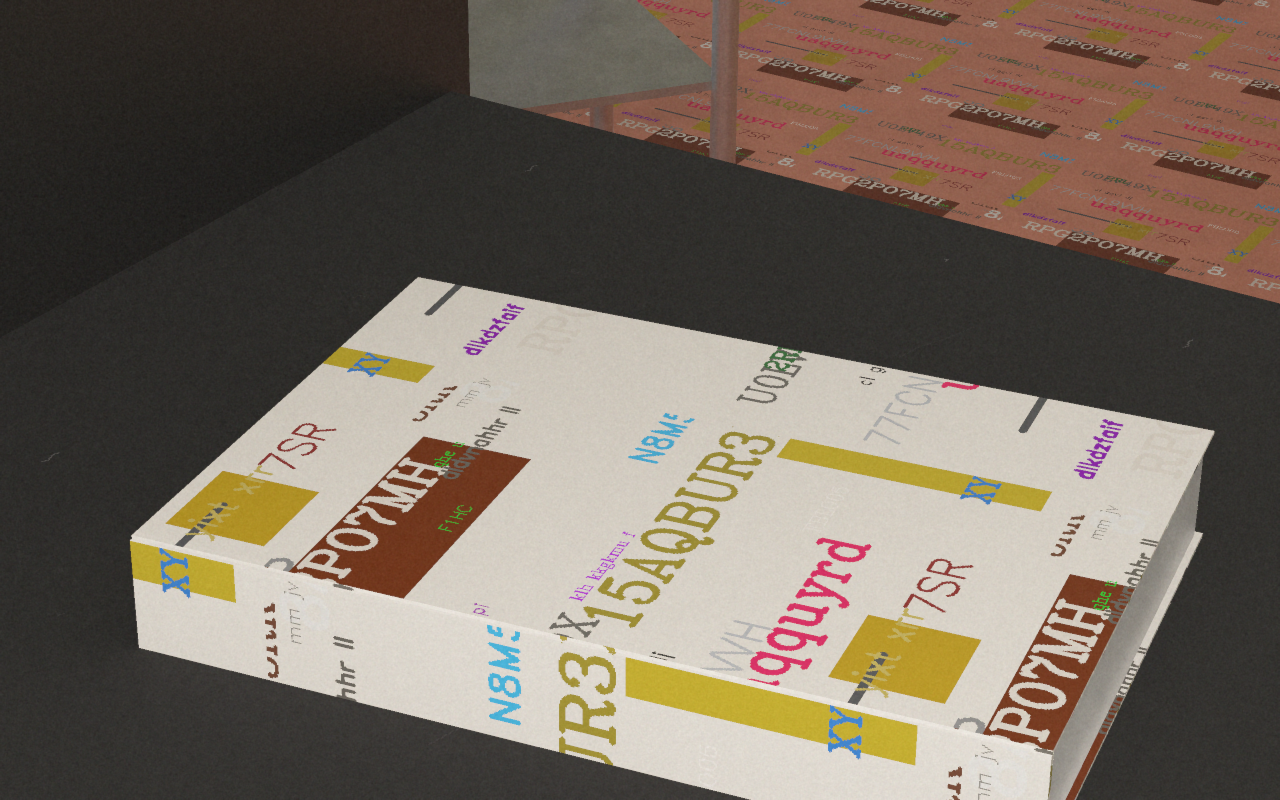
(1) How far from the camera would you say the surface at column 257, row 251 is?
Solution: 97.9 cm
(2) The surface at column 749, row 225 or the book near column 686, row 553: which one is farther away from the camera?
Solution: the surface at column 749, row 225
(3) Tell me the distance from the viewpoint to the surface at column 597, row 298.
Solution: 95.0 cm
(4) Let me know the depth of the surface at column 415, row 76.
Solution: 108.1 cm
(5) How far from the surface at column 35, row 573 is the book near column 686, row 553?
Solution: 18.3 cm
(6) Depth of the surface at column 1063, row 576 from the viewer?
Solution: 73.8 cm
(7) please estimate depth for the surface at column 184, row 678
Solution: 75.4 cm
